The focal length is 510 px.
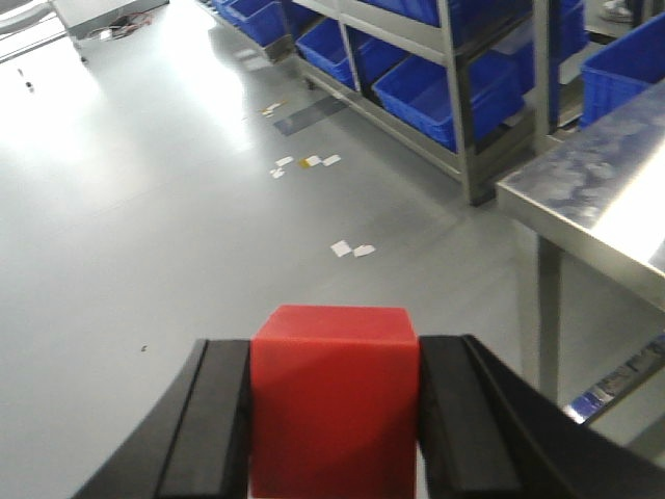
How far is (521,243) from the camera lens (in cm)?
59.5

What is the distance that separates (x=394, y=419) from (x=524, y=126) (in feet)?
5.27

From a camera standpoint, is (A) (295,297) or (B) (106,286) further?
(B) (106,286)

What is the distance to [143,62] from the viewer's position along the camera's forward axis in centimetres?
342.7

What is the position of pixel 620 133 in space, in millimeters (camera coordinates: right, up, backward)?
(305, 104, -548)

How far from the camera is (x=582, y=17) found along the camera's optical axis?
1.59 m

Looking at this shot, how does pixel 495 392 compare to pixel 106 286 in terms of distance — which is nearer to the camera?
pixel 495 392

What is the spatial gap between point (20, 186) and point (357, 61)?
1741 mm

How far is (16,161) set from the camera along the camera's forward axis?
2712mm

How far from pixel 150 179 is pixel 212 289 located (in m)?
0.85

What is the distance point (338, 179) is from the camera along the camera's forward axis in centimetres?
193.0

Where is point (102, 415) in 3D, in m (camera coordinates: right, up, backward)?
(-0.608, -0.487, -1.378)

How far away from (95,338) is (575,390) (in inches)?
52.78

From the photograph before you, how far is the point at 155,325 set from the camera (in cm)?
158.0

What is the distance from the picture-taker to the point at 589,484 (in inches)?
2.48

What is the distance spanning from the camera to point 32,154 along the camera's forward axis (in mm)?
2732

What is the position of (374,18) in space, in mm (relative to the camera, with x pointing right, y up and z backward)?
(129, 644, -1558)

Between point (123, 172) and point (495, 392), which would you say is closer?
point (495, 392)

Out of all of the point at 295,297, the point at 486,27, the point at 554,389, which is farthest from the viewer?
the point at 295,297

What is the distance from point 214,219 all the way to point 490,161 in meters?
1.00

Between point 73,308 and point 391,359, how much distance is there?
1.86 m

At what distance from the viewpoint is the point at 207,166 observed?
87.89 inches

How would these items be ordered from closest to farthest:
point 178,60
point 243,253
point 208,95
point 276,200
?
1. point 243,253
2. point 276,200
3. point 208,95
4. point 178,60
